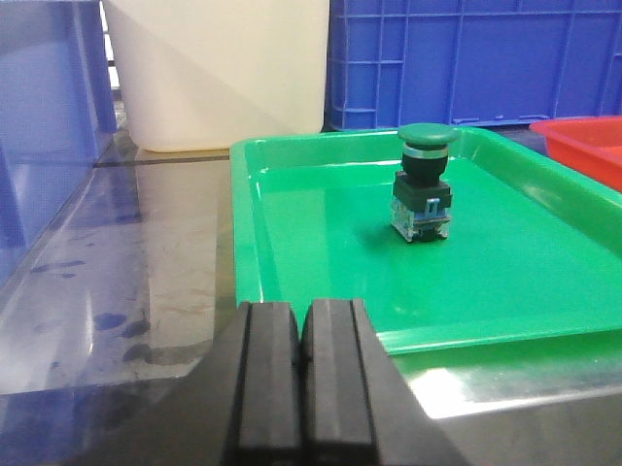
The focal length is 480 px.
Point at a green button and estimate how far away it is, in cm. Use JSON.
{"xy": [422, 136], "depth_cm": 30.1}
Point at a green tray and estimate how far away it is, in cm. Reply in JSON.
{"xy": [528, 266], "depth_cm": 29.8}
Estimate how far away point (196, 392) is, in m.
0.079
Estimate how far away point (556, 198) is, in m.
0.364
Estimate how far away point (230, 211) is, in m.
0.391
